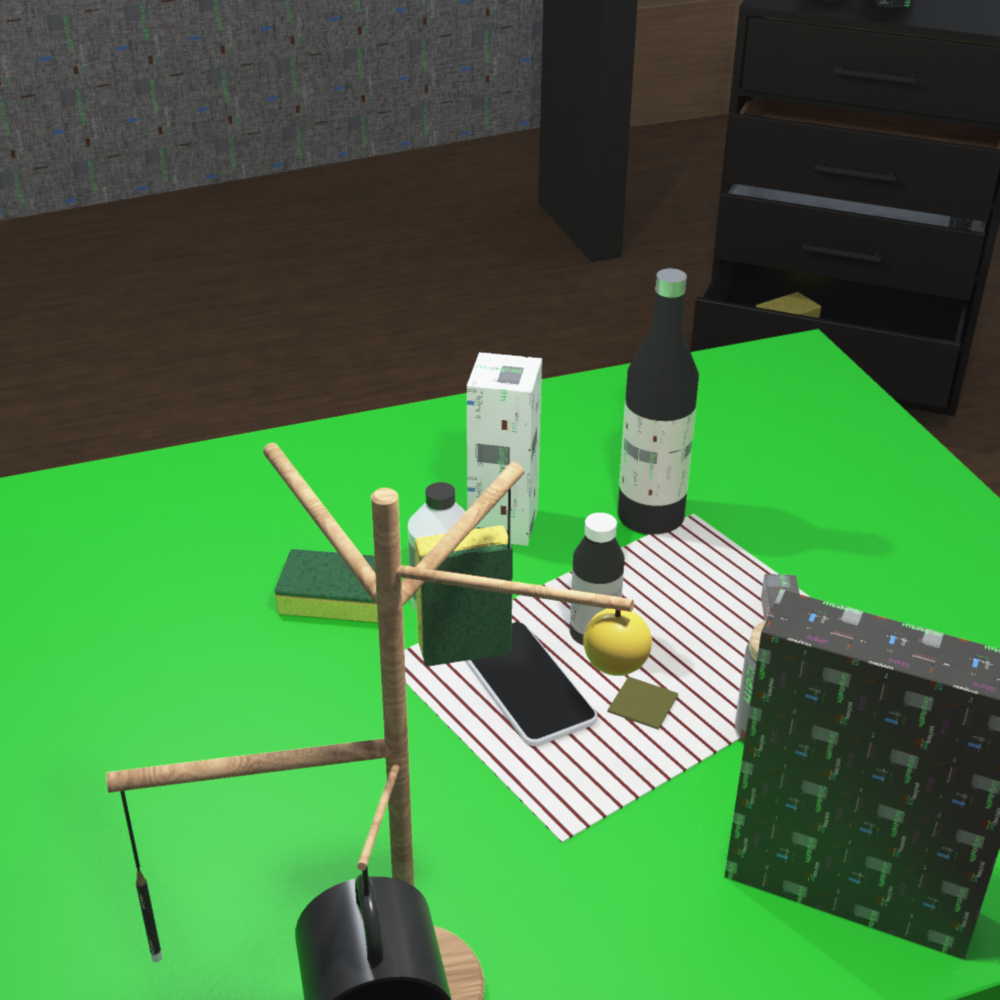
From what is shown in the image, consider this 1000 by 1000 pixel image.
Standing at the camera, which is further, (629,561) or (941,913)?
(629,561)

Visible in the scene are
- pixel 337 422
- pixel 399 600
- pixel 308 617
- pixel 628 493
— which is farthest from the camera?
pixel 337 422

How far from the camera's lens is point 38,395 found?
3042 mm

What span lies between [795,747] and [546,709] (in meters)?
0.320

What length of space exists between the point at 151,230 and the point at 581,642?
254.4 centimetres

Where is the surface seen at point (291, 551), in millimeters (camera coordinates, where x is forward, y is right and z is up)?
(1542, -221, -55)

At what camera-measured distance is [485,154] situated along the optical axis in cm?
407.9

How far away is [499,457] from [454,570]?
0.562 metres

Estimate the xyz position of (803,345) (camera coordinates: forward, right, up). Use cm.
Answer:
(196.4, 40.9, 20.8)

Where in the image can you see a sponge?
(465, 610)

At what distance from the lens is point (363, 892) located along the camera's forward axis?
88.1 cm

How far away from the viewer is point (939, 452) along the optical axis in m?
1.759

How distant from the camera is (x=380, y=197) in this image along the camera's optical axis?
12.611 ft

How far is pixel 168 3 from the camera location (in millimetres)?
3597

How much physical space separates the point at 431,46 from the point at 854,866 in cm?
321.7

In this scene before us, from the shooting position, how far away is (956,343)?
2.639 meters

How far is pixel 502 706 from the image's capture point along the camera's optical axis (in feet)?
4.553

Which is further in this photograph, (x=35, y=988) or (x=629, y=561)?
(x=629, y=561)
